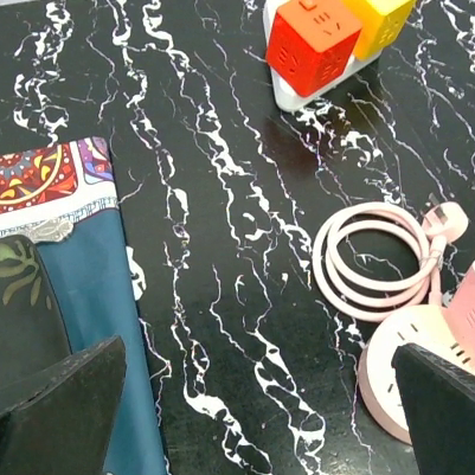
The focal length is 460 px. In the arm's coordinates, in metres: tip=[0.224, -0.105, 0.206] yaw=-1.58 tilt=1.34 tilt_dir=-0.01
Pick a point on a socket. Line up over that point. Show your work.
Socket: at (418, 325)
Where the gripper would land: (258, 444)
Error right in the picture ≈ 0.116 m
Error up in the picture ≈ 0.081 m
Picture right, in the arm's axes = (cos(yaw), sin(yaw)) = (cos(-1.58), sin(-1.58)) = (-0.009, -1.000)
Picture up, in the arm's axes = (-sin(yaw), cos(yaw)) = (1.000, -0.009)
Move = error right × picture right + error up × picture up = 0.116 × (-0.009, -1.000) + 0.081 × (1.000, -0.009) = (0.080, -0.117) m
Goal = tip + move = (0.224, -0.105) + (0.080, -0.117) = (0.304, -0.222) m
Length of the move = √(0.080² + (-0.117)²) = 0.142 m
Already lined up (within 0.02 m)? 0.142 ≥ 0.02, so no
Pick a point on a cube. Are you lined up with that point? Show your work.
Cube: at (313, 32)
Where the gripper would land: (258, 444)
Error right in the picture ≈ 0.040 m
Error up in the picture ≈ 0.324 m
Picture right, in the arm's axes = (cos(yaw), sin(yaw)) = (cos(-1.58), sin(-1.58)) = (-0.009, -1.000)
Picture up, in the arm's axes = (-sin(yaw), cos(yaw)) = (1.000, -0.009)
Move = error right × picture right + error up × picture up = 0.040 × (-0.009, -1.000) + 0.324 × (1.000, -0.009) = (0.324, -0.043) m
Goal = tip + move = (0.224, -0.105) + (0.324, -0.043) = (0.548, -0.148) m
Length of the move = √(0.324² + (-0.043)²) = 0.327 m
Lined up (within 0.02 m)? 0.327 ≥ 0.02, so no
